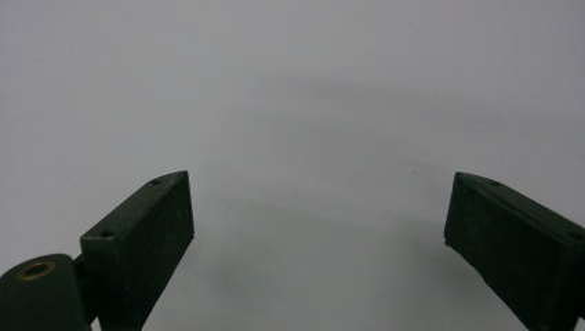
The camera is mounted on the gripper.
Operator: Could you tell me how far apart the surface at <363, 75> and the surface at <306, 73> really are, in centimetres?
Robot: Approx. 3.0 centimetres
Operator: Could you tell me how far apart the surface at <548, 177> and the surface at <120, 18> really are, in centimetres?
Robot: Approx. 24.8 centimetres
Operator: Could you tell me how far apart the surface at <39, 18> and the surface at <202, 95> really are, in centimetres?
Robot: Approx. 13.5 centimetres
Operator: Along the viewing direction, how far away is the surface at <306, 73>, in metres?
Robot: Approx. 0.161 metres
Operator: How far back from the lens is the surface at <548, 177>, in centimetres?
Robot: Approx. 13.0 centimetres
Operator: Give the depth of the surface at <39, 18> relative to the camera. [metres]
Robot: Approx. 0.192 metres
